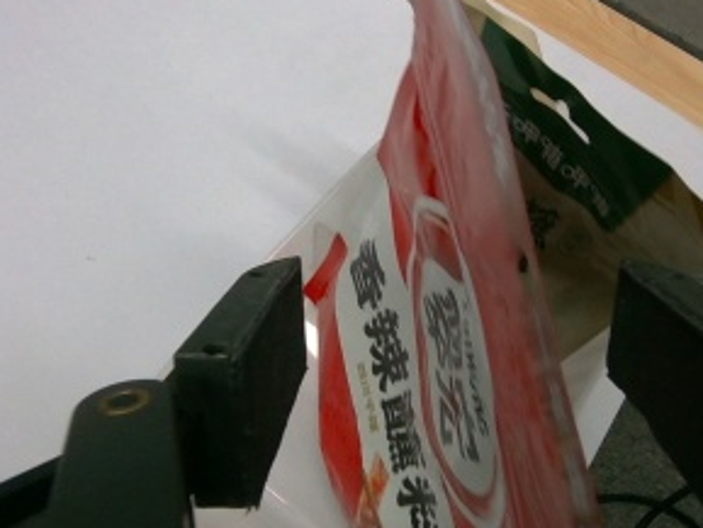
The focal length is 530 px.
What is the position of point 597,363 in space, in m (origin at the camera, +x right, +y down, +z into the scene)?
(0.134, 0.055, 0.275)

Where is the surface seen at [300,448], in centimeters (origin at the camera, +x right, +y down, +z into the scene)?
(-2.4, 9.1, 26.6)

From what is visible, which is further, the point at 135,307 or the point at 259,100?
the point at 259,100

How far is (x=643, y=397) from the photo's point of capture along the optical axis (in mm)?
85

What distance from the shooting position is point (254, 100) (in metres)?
0.352

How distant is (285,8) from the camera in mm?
386

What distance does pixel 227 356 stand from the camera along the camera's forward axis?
0.229 ft

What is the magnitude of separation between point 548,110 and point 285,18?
0.906ft

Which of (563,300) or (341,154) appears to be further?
(341,154)

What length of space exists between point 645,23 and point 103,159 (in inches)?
53.85

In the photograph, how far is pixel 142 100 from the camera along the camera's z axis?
13.79 inches

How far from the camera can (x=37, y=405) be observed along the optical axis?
0.275 m

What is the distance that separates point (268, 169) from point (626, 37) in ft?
1.037

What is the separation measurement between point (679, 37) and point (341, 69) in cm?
125.2

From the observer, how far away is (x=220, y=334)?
7.5 cm

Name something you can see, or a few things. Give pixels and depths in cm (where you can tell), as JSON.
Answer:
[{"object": "green packet", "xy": [560, 152], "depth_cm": 17.1}, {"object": "red seasoning packet", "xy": [446, 334]}]

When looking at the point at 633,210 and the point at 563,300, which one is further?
the point at 563,300

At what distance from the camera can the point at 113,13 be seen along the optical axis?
380mm
